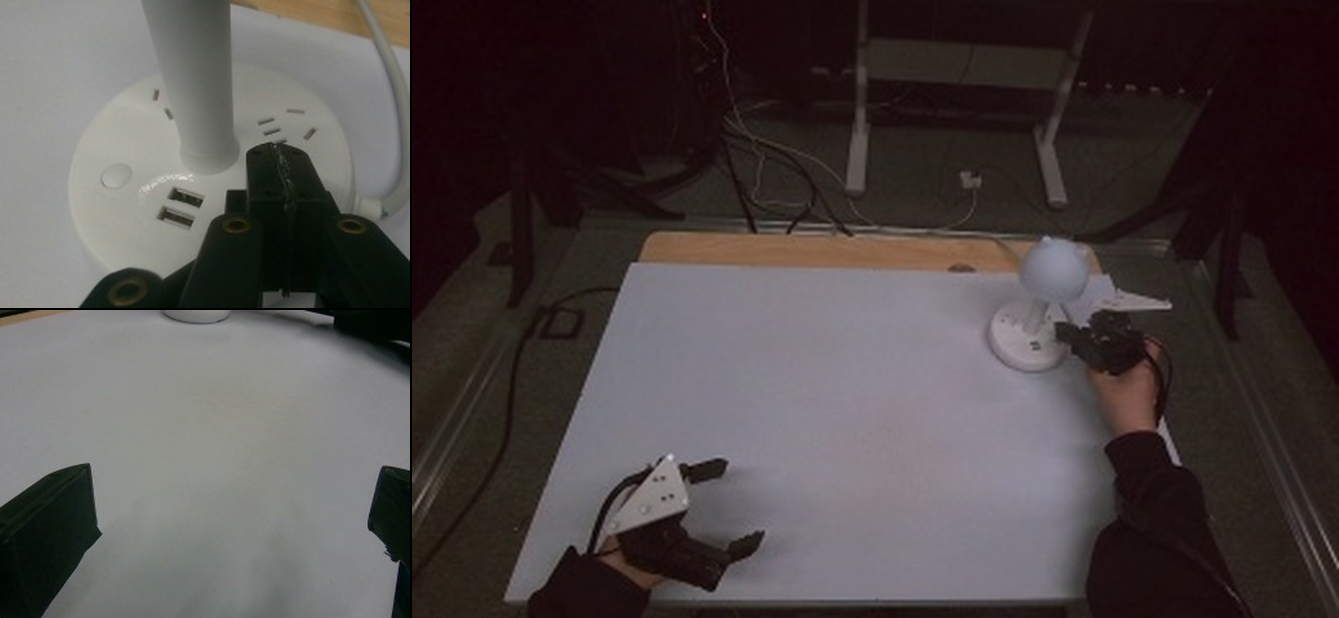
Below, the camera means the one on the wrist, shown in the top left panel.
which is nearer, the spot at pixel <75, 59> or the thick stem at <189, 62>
the thick stem at <189, 62>
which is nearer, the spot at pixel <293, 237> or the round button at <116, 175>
the spot at pixel <293, 237>
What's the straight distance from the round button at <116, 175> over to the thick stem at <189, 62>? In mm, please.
approximately 63 mm
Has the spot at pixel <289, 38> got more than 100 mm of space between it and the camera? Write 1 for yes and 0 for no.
1
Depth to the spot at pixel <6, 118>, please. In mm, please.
approximately 206 mm
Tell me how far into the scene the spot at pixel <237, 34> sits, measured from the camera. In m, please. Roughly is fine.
approximately 0.23 m
